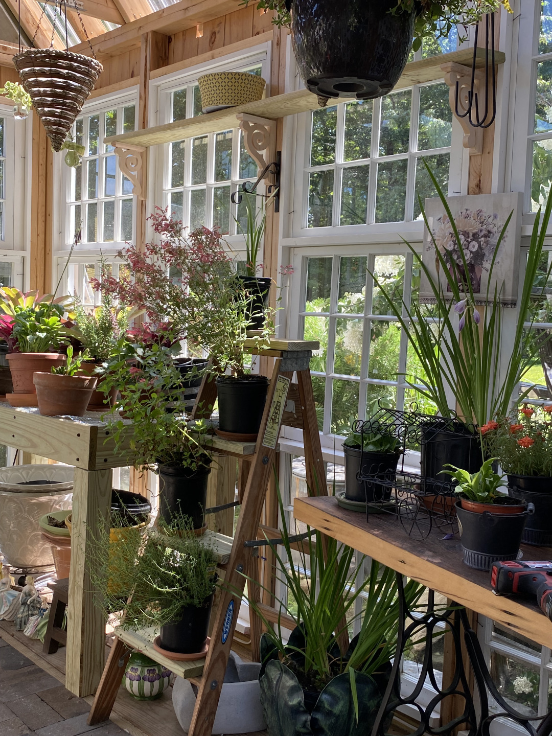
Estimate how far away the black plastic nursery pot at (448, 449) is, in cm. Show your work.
Edges: (445, 418), (445, 490)
Actual size ~ 18.9 cm
Size in the image = 490 - 418 = 72 px
Focal length ~ 720 px
Depth = focal length * actual size / size in the image = 720 * 18.9 / 72 = 189.0 cm
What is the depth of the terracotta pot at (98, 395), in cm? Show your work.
Edges: (94, 363), (103, 410)
Actual size ~ 18.5 cm
Size in the image = sqrt((103 - 94)**2 + (410 - 363)**2) = 48 px
Depth = focal length * actual size / size in the image = 720 * 18.5 / 48 = 277.5 cm
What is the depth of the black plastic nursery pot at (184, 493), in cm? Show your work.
Edges: (186, 467), (186, 526)
Actual size ~ 18.7 cm
Size in the image = 526 - 467 = 59 px
Depth = focal length * actual size / size in the image = 720 * 18.7 / 59 = 228.2 cm
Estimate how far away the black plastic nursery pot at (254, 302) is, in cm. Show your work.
Edges: (254, 276), (250, 329)
Actual size ~ 17.9 cm
Size in the image = sqrt((254 - 250)**2 + (329 - 276)**2) = 53 px
Depth = focal length * actual size / size in the image = 720 * 17.9 / 53 = 243.2 cm
